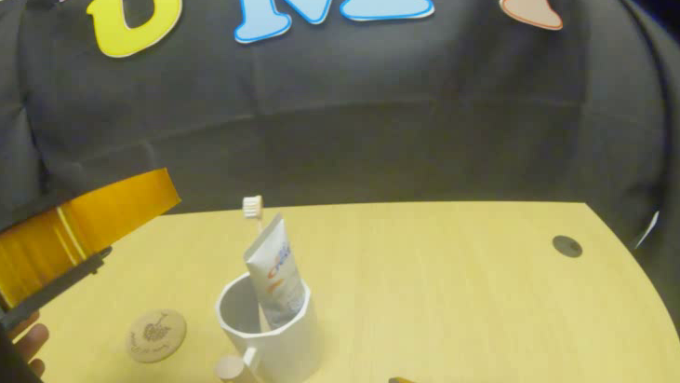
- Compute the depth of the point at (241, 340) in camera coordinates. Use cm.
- From the lens, the point at (241, 340) is about 19.1cm away.
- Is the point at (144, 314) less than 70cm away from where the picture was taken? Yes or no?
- Yes.
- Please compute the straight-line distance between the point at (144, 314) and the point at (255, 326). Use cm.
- The 3D distance between the point at (144, 314) and the point at (255, 326) comes to 19.7cm.
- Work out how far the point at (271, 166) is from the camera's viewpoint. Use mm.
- Relative to the camera, the point at (271, 166) sits at a depth of 588mm.
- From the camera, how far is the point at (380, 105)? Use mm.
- The z-distance from the camera to the point at (380, 105) is 506mm.
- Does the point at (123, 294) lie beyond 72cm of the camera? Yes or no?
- No.
